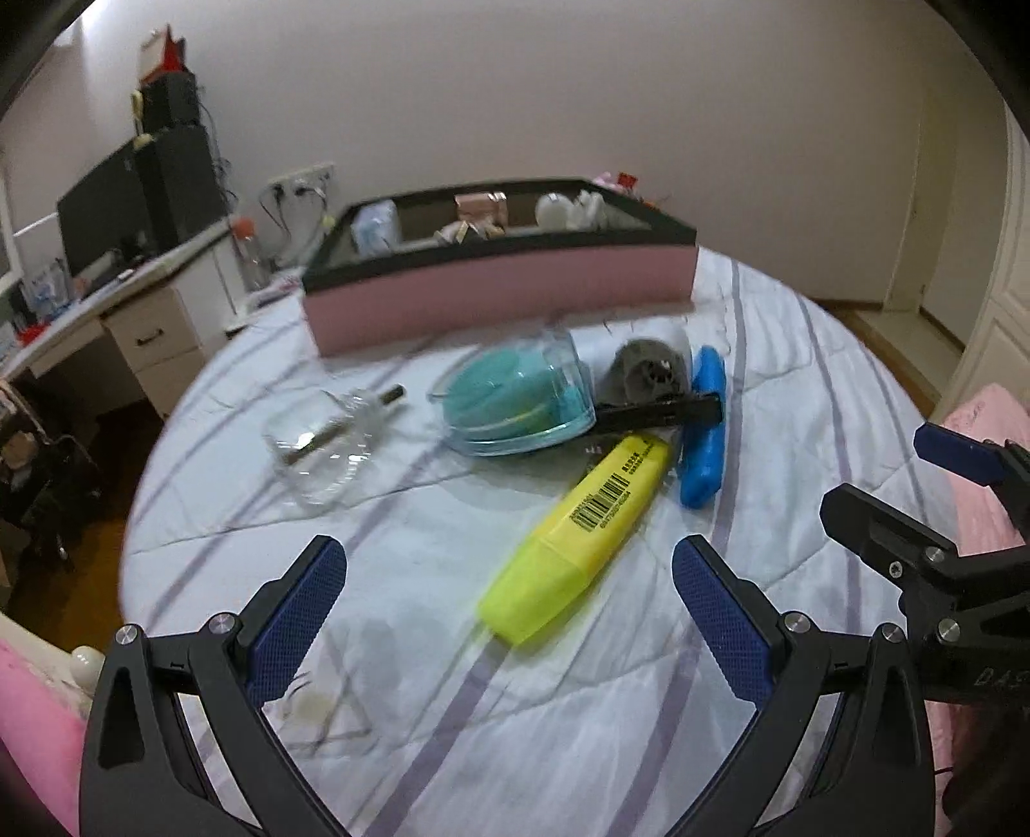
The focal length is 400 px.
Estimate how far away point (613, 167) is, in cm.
119.4
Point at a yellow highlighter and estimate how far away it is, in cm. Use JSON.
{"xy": [580, 526], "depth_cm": 12.5}
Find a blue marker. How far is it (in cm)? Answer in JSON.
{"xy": [702, 426], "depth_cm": 15.0}
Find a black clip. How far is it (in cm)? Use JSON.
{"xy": [656, 413], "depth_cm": 15.5}
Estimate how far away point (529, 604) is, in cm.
10.7
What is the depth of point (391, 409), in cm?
19.4
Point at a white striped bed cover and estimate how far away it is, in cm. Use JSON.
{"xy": [515, 707], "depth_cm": 9.4}
